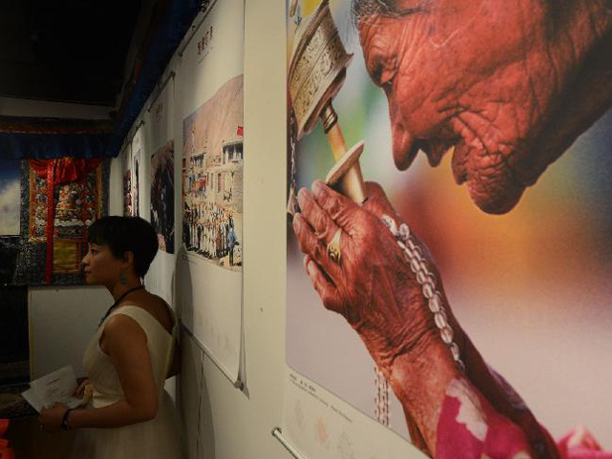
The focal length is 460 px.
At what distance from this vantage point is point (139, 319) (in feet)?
5.55

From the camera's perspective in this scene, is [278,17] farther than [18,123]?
No

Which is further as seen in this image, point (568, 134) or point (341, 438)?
point (341, 438)

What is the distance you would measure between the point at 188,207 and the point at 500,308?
1.57 m

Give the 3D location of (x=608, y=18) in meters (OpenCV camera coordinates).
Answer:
(0.22, -0.16, 0.32)

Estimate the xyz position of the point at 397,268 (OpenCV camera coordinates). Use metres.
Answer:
(0.12, 0.05, 0.59)

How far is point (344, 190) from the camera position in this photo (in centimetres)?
71

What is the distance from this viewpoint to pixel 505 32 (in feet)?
1.36

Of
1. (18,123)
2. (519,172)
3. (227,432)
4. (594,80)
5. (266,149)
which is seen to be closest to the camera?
(594,80)

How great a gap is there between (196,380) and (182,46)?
56.9 inches

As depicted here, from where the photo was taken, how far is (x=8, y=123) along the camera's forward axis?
18.4 ft

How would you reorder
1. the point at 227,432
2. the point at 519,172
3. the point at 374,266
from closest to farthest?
the point at 519,172
the point at 374,266
the point at 227,432

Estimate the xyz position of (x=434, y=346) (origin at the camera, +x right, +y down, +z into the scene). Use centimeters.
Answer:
(15, 14, 52)

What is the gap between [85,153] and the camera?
5.71m

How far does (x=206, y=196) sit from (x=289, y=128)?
2.43ft

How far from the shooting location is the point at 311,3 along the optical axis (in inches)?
31.6

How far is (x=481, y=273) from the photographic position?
45 cm

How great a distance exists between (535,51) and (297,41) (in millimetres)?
566

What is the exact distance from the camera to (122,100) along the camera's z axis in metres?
3.93

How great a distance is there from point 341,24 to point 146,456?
169 cm

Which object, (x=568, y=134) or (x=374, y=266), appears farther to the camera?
(x=374, y=266)

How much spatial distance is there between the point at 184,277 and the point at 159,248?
31.4 inches

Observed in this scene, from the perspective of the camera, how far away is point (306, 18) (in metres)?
0.83
